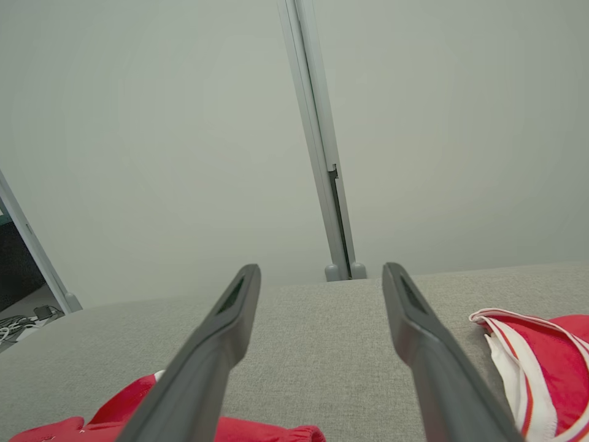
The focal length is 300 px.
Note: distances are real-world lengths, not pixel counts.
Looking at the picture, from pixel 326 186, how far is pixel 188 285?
0.534m

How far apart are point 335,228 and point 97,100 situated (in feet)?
2.262

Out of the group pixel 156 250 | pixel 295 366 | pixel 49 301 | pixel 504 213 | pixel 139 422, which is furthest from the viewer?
pixel 49 301

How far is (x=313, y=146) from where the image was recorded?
0.707 meters

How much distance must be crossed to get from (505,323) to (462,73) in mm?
521

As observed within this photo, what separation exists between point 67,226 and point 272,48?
0.831 metres

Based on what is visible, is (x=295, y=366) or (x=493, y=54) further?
(x=493, y=54)

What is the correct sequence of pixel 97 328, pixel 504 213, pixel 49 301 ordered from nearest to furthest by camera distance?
pixel 97 328 → pixel 504 213 → pixel 49 301

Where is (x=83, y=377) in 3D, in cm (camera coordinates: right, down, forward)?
(-25.6, 19.0, 37.4)

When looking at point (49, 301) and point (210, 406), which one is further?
point (49, 301)

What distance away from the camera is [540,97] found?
55.2 cm

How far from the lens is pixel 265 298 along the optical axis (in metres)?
0.470

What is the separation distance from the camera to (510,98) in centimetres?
56.7

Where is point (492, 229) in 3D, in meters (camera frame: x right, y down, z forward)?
(0.457, 0.021, 0.665)

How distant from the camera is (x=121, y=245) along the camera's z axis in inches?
37.49

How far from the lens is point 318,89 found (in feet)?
2.167

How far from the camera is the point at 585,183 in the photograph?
22.83 inches

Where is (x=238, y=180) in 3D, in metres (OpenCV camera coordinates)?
(-0.143, -0.103, 0.783)

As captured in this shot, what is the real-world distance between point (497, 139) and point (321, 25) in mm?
438

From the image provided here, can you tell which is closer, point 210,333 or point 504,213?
point 210,333

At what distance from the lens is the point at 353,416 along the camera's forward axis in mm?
237

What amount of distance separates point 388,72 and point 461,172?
0.268m

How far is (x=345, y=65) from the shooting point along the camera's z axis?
630 mm
